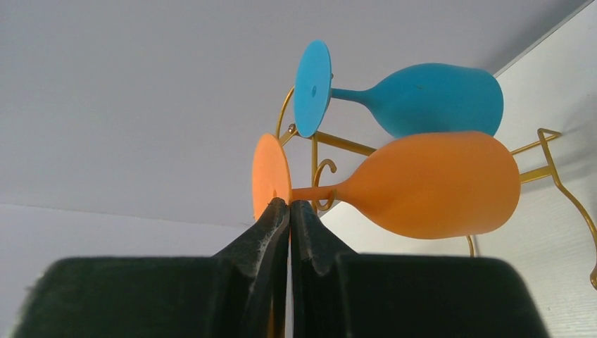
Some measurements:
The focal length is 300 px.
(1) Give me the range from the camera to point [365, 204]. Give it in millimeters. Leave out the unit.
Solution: 152
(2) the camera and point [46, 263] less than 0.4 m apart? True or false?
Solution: False.
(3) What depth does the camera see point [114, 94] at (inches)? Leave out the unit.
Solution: 20.2
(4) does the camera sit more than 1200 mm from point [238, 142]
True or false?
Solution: False.
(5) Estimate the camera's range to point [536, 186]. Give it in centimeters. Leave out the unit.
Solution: 38.5
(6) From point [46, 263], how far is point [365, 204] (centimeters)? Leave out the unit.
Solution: 97.5
